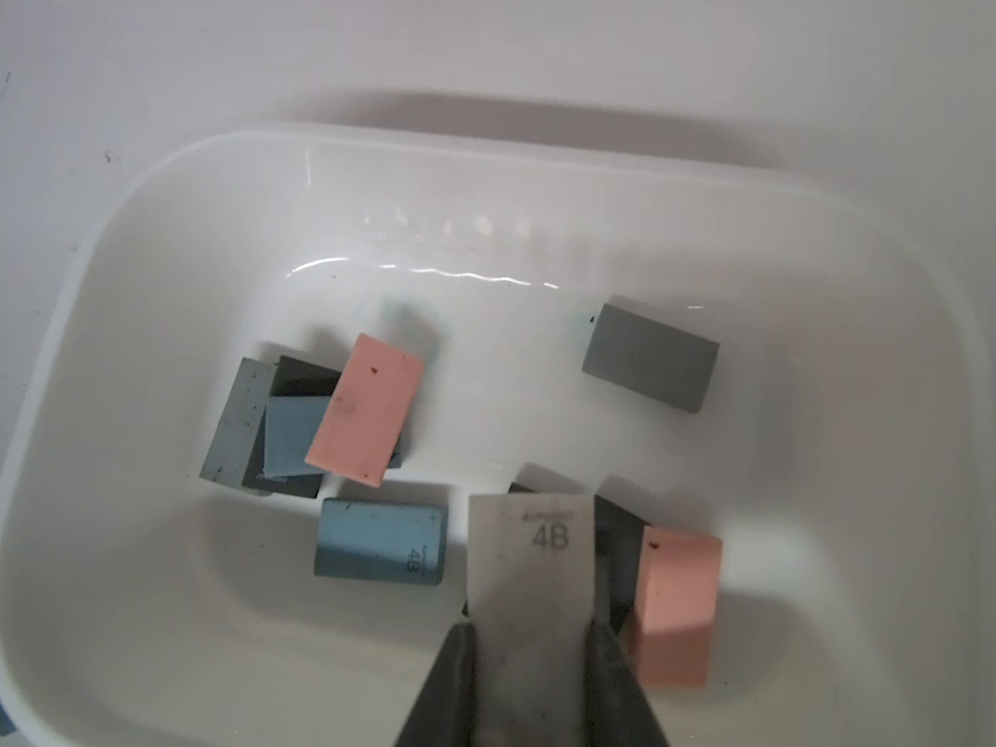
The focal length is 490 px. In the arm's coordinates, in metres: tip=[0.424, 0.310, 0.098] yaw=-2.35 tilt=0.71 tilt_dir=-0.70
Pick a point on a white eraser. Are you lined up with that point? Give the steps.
White eraser: at (530, 533)
Spot straight below the gripper: (527, 650)
Error right in the image ~ 0.001 m
Error up in the image ~ 0.021 m
Image right, in the arm's axes = (cos(yaw), sin(yaw)) = (cos(-2.35), sin(-2.35)) = (-0.703, -0.711)
Image up, in the arm's axes = (-sin(yaw), cos(yaw)) = (0.711, -0.703)
Move = error right * image right + error up * image up = 0.001 * (-0.703, -0.711) + 0.021 * (0.711, -0.703) = (0.014, -0.015) m
Goal = tip + move = (0.424, 0.310) + (0.014, -0.015) = (0.438, 0.295) m
Length of the move = sqrt(0.014**2 + (-0.015)**2) = 0.021 m
Lined up (within 0.02 m)? 0.021 >= 0.02, so no
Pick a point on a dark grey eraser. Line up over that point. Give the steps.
Dark grey eraser: at (647, 357)
Spot straight below the gripper: (527, 650)
Error right in the image ~ 0.039 m
Error up in the image ~ 0.074 m
Image right, in the arm's axes = (cos(yaw), sin(yaw)) = (cos(-2.35), sin(-2.35)) = (-0.703, -0.711)
Image up, in the arm's axes = (-sin(yaw), cos(yaw)) = (0.711, -0.703)
Move = error right * image right + error up * image up = 0.039 * (-0.703, -0.711) + 0.074 * (0.711, -0.703) = (0.025, -0.080) m
Goal = tip + move = (0.424, 0.310) + (0.025, -0.080) = (0.449, 0.230) m
Length of the move = sqrt(0.025**2 + (-0.080)**2) = 0.084 m
Lined up to begin with (within 0.02 m)? 0.084 >= 0.02, so no
